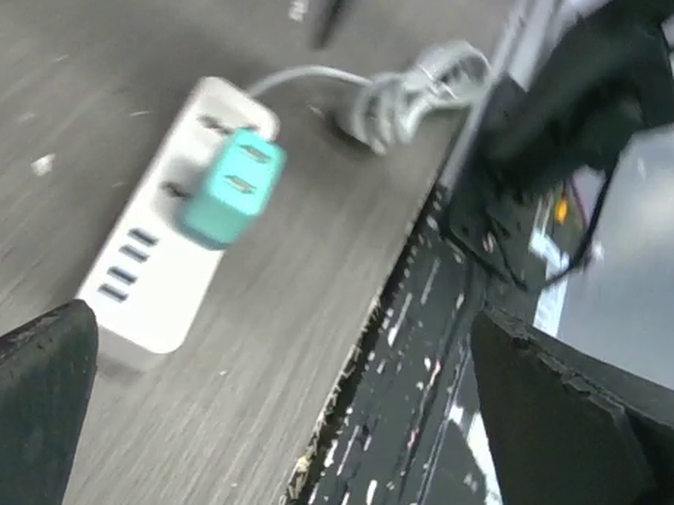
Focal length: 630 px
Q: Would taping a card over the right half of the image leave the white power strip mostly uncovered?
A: Yes
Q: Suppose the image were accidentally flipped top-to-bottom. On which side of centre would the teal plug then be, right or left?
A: Left
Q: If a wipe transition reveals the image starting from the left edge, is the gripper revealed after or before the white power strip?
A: After
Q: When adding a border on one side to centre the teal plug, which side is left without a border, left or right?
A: Right
